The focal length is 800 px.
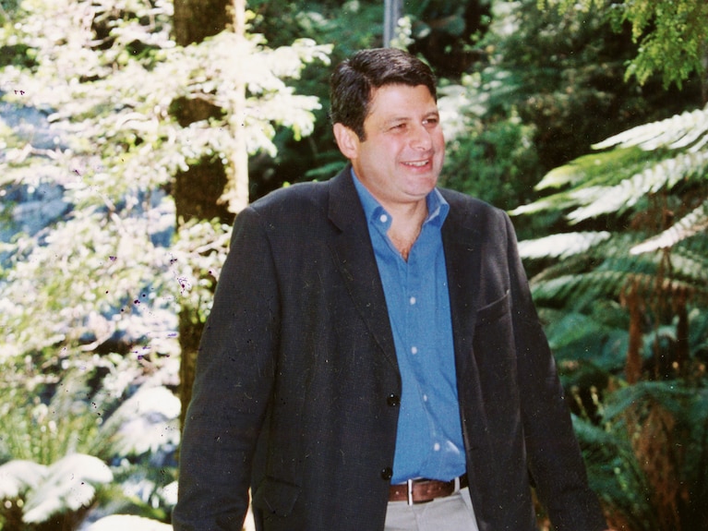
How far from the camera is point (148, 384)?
5.52m

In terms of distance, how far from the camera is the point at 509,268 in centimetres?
188

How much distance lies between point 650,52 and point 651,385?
70.9 inches

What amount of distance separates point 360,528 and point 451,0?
28.1ft

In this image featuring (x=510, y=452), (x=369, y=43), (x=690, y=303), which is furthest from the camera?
(x=369, y=43)

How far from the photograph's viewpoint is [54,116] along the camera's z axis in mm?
4299

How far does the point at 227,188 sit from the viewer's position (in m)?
3.99

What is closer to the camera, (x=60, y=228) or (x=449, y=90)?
(x=60, y=228)

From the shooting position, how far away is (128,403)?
5.24 m

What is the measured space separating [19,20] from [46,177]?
974 mm

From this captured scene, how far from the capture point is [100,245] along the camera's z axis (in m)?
4.19

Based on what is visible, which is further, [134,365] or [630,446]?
[134,365]

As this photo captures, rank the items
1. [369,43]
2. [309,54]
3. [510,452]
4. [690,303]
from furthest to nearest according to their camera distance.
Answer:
[369,43], [690,303], [309,54], [510,452]

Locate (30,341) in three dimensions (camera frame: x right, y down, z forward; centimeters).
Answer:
(-180, 42, 447)

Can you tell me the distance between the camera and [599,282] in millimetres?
5144

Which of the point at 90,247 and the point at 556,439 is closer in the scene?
the point at 556,439

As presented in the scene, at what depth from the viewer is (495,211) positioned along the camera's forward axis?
1.90m

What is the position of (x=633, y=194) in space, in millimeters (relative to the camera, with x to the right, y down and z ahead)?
(1493, -379, 4228)

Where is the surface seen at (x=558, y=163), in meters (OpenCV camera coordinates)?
(2.07, -1.03, 8.06)

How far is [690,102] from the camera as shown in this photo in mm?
7413

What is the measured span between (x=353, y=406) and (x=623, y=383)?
4.23m

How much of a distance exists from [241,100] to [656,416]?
272 centimetres

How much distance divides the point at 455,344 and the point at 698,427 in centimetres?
284
